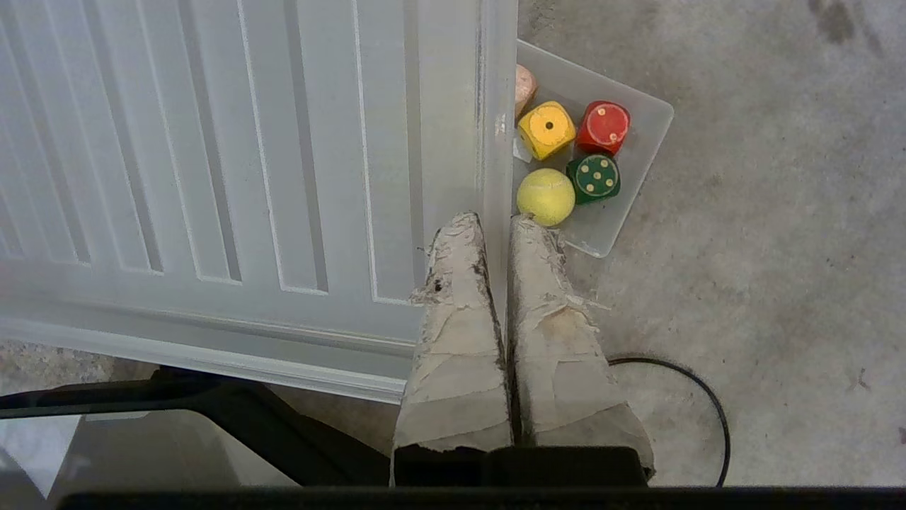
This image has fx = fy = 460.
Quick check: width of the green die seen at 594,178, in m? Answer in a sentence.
The span of the green die seen at 594,178 from edge to edge is 0.052 m.
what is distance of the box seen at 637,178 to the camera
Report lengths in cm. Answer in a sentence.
The box seen at 637,178 is at a depth of 48.0 cm.
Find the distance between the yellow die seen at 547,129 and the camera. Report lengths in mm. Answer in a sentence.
The yellow die seen at 547,129 has a depth from the camera of 505 mm.
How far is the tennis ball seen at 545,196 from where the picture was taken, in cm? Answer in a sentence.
The distance between the lens and the tennis ball seen at 545,196 is 50.0 cm.
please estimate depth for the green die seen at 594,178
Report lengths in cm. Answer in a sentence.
The estimated depth of the green die seen at 594,178 from the camera is 50.0 cm.
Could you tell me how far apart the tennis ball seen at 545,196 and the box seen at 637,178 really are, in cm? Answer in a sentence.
The straight-line distance between the tennis ball seen at 545,196 and the box seen at 637,178 is 9.8 cm.
